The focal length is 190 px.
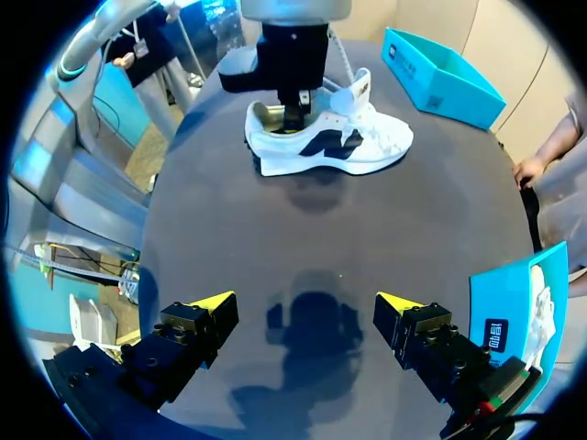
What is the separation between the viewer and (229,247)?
0.29m

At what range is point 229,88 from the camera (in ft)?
0.51

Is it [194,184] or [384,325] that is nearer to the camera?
[384,325]

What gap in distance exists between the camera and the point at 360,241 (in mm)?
281

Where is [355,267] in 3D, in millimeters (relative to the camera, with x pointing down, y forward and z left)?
(60, 269, -71)

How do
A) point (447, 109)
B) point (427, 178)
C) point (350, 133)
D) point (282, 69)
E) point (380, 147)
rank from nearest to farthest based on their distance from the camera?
1. point (282, 69)
2. point (350, 133)
3. point (380, 147)
4. point (427, 178)
5. point (447, 109)

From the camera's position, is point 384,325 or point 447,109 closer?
point 384,325

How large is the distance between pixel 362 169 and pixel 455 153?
26.4 centimetres

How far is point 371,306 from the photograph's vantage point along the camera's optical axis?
0.25 m

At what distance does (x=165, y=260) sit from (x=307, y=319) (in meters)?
0.28

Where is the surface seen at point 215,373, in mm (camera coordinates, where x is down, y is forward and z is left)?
(246, 223, 151)

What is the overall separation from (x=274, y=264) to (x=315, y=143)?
18.5cm

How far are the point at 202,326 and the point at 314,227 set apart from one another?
235mm

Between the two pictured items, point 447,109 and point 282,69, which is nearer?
point 282,69

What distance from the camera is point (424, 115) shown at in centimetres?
36.5

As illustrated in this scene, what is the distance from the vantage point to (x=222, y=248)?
28.9 cm

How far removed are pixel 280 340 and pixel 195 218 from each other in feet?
0.82

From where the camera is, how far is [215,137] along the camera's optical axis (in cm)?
36.8

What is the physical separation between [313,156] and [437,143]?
0.995 ft

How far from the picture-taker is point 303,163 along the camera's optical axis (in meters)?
0.30

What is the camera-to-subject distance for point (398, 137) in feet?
0.91

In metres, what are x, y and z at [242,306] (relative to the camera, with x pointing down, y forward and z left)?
(0.121, 0.260, 0.095)

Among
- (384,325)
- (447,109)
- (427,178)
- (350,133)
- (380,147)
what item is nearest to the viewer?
(384,325)
